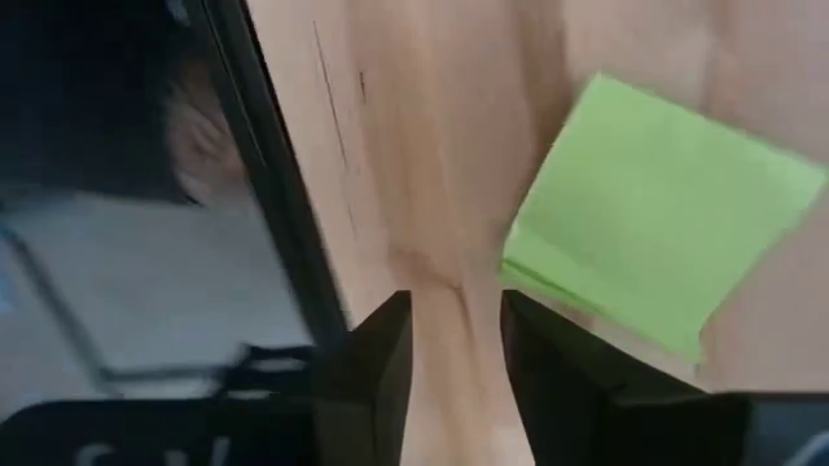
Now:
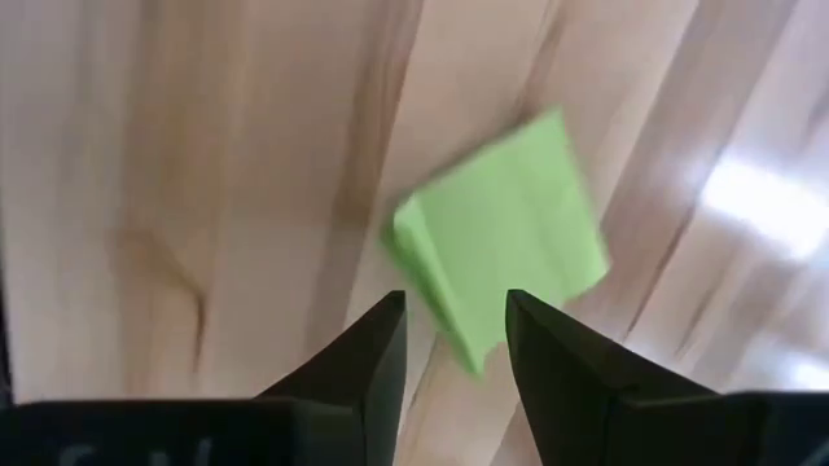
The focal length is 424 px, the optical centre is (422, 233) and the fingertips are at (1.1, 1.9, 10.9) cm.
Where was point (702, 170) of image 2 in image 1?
out of view
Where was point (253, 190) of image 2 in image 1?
[472, 190]
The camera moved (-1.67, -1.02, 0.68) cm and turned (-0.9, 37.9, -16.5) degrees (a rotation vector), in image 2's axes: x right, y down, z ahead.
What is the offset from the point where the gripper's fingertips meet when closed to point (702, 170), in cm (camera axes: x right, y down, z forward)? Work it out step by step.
In image 1: out of view, so can't triangulate
Depth ≈ 17.0 cm
Right of the camera ≈ 11.4 cm
Down from the camera ≈ -2.6 cm
Offset = (right, down, depth) - fingertips = (11.4, -2.6, 17.0) - (1.1, 1.9, 10.9) = (10.3, -4.5, 6.1) cm
If I closed now, would that point be between the fingertips? no
